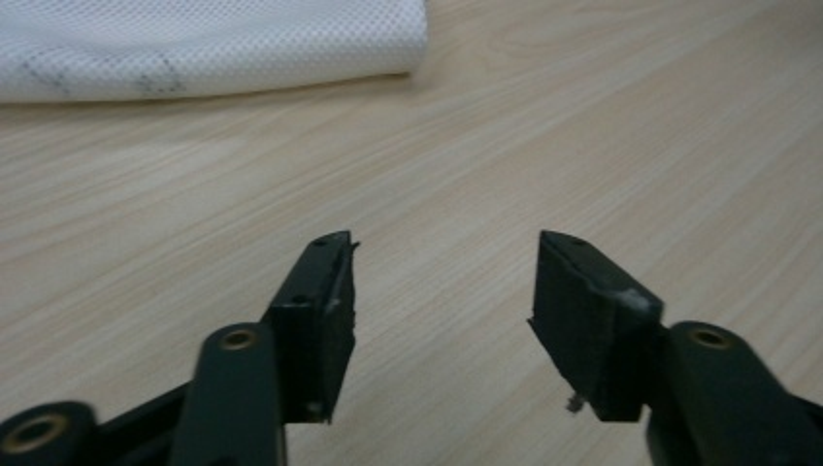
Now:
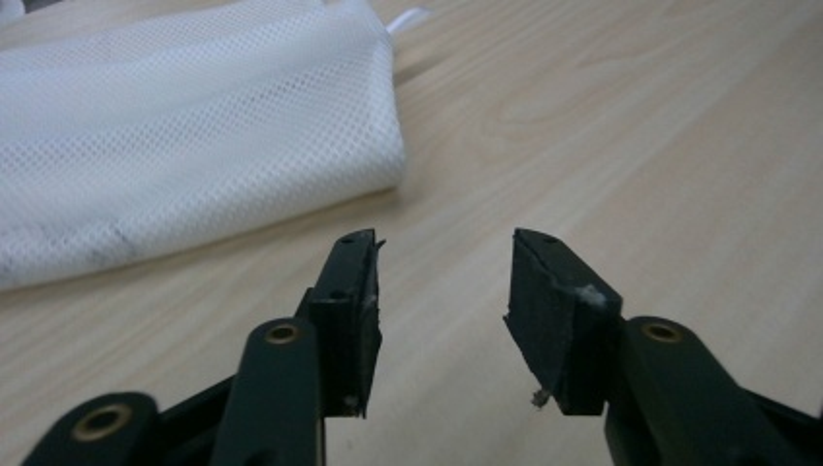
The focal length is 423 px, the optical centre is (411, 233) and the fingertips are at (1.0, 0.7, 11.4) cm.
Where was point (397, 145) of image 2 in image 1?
[421, 27]
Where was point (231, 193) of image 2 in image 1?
[273, 45]
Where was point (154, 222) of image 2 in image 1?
[201, 59]
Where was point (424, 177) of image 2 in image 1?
[435, 73]
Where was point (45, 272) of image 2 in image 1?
[95, 87]
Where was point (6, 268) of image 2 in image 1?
[61, 75]
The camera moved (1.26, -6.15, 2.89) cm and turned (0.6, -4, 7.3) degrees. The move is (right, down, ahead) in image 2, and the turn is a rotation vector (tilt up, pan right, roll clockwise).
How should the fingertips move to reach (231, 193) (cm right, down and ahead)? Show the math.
Match in image 1: (273, 45)
Lens distortion: small
Corrected for the turn = (273, 45) rotated by (-0.6, 4, -7.3) degrees = (284, 71)
Disparity in y = 71 - 193 = -122 px
Pixels from centre = 71 - 233 = -162 px
Depth = (focal length · move down - pixels from centre · move ahead) / disparity = (423 · (-6.15) - (-162) · 2.89) / (-122) = (-2601.45 - (-468.18)) / (-122) = -2133.27 / (-122) = 17.5 cm
Right of the camera = (x - centre x) · depth / focal length = (231 - 411) · 17.5 / 423 = -7.4 cm
Down from the camera = (y - centre y) · depth / focal length = (193 - 233) · 17.5 / 423 = -1.7 cm
From the fingertips = (right, down, depth) - fingertips = (-7.4, -1.7, 17.5) - (1.0, 0.7, 11.4) = (-8.4, -2.4, 6.1) cm
Would closing now pinch that exact spot? no
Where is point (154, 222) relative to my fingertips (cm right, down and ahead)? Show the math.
Match in image 1: (201, 59)
Lens distortion: small
Corrected for the turn = (201, 59) rotated by (-0.6, 4, -7.3) degrees = (218, 95)
Disparity in y = 95 - 222 = -127 px
Pixels from centre = 95 - 233 = -138 px
Depth = (focal length · move down - pixels from centre · move ahead) / disparity = (423 · (-6.15) - (-138) · 2.89) / (-127) = (-2601.45 - (-398.82)) / (-127) = -2202.63 / (-127) = 17.3 cm
Right of the camera = (x - centre x) · depth / focal length = (154 - 411) · 17.3 / 423 = -10.5 cm
Down from the camera = (y - centre y) · depth / focal length = (222 - 233) · 17.3 / 423 = -0.4 cm
From the fingertips = (right, down, depth) - fingertips = (-10.5, -0.4, 17.3) - (1.0, 0.7, 11.4) = (-11.5, -1.1, 5.9) cm
Would closing now pinch that exact spot? no
